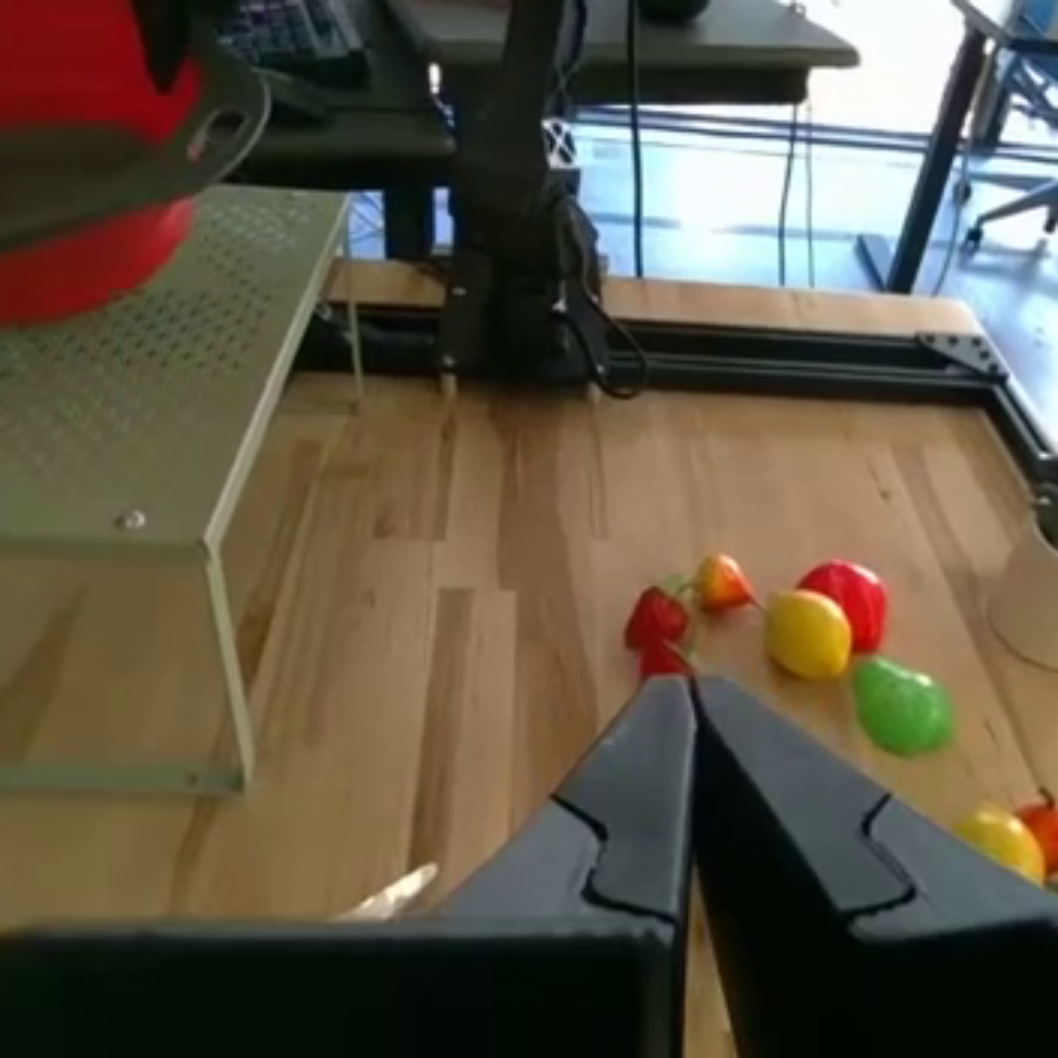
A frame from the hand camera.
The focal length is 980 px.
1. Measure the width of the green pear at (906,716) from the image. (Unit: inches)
2.0 in
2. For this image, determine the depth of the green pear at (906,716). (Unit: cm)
50.0 cm
